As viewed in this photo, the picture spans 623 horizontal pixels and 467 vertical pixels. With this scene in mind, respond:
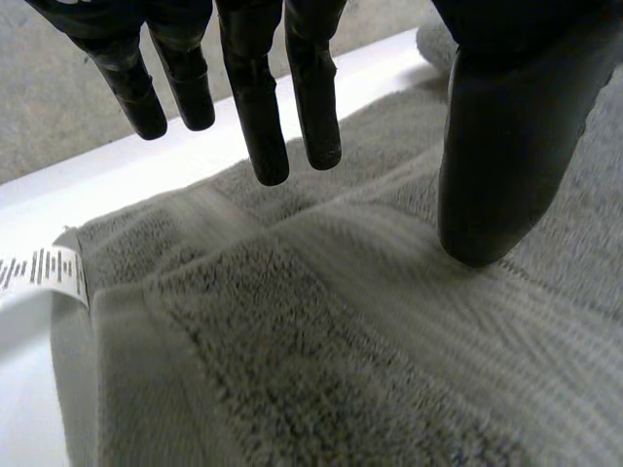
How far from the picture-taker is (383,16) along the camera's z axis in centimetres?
67.4

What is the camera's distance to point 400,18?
0.70 m

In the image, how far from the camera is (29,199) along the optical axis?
377 mm

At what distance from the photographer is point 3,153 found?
455 mm

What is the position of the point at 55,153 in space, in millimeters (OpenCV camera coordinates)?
(-328, -107, 484)

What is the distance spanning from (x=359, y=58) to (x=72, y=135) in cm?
43.0

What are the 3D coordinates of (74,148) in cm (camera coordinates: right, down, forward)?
(-31.0, -11.5, 49.3)

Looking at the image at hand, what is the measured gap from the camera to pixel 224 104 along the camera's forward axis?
543 millimetres

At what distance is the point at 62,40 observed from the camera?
17.67 inches

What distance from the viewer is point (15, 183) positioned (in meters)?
0.45

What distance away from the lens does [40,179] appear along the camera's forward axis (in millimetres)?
437

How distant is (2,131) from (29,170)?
2.00 inches

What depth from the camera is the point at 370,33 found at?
0.67 metres

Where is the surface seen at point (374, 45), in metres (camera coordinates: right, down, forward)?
(0.108, -0.335, 0.663)
